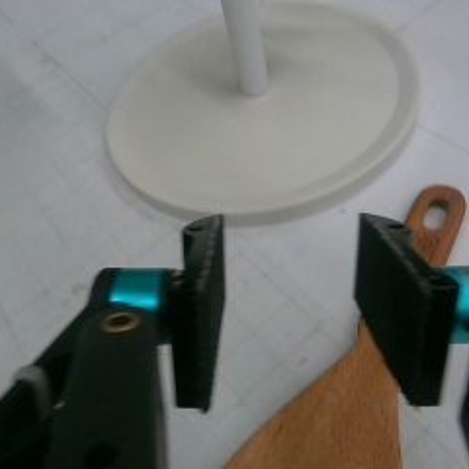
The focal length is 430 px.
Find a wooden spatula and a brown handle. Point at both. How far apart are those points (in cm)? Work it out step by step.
Wooden spatula: at (333, 430), depth ≈ 16.4 cm
Brown handle: at (432, 239), depth ≈ 19.9 cm
Gap in the image plane ≈ 9.1 cm
Depth gap = 19.9 − 16.4 = 3.5 cm
Distance = √(gap in the image plane² + depth gap²) = √(9.1² + 3.5²) = 9.7 cm
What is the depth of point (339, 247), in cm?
21.7
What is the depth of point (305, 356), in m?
0.19
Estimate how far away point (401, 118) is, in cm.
24.3
